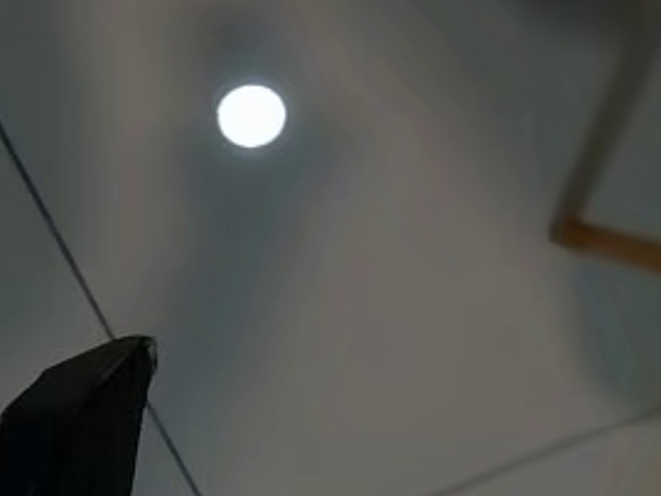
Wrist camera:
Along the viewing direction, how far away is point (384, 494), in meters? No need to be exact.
~0.85 m
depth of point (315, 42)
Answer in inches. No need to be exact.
~26 in
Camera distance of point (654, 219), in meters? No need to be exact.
~0.80 m
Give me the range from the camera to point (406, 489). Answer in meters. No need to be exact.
~0.85 m
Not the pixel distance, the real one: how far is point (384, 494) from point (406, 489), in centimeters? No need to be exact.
~2 cm
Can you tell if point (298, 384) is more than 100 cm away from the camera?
no
